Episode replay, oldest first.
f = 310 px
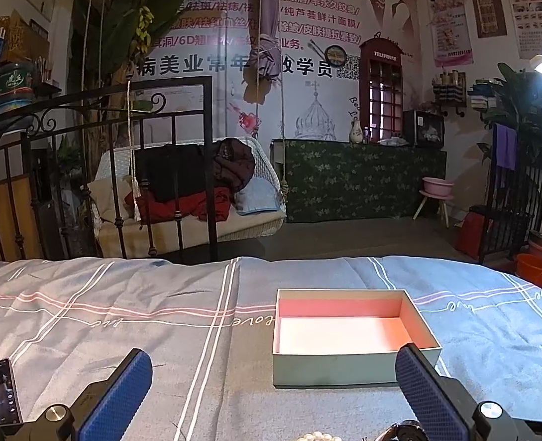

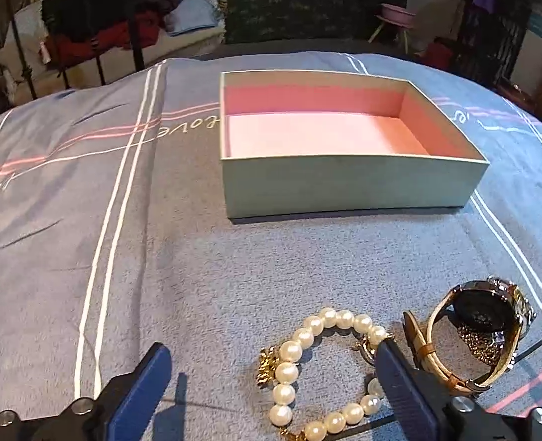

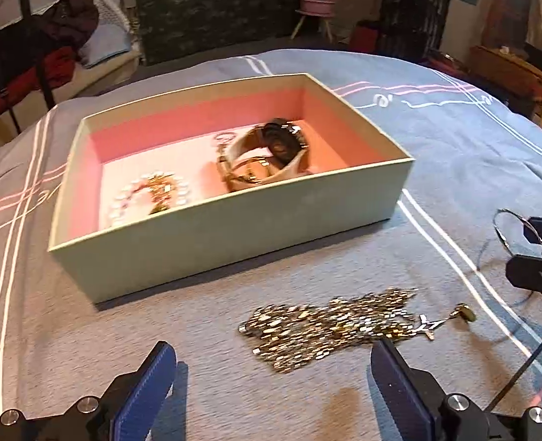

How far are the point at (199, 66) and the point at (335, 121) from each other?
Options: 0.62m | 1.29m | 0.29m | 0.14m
0.29m
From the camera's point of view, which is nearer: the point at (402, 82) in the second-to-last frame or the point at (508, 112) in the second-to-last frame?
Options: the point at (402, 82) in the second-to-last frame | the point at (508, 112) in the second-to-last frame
the point at (402, 82) in the second-to-last frame
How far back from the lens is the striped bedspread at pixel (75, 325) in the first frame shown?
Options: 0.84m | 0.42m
0.42m
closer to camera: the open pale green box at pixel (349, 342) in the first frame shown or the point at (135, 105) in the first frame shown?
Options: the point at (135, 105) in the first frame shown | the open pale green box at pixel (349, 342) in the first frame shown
the open pale green box at pixel (349, 342) in the first frame shown
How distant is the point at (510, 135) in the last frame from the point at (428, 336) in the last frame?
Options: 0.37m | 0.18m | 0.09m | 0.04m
0.37m
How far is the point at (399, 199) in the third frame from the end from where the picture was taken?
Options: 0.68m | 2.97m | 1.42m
2.97m
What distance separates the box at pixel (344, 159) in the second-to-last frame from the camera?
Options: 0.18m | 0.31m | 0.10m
0.18m
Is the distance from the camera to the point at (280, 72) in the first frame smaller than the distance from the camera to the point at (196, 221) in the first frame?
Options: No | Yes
No
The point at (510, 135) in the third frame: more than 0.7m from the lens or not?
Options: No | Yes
No
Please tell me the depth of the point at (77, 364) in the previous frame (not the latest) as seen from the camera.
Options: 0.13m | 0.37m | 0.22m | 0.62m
0.13m
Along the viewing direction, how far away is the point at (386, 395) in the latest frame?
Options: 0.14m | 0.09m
0.09m
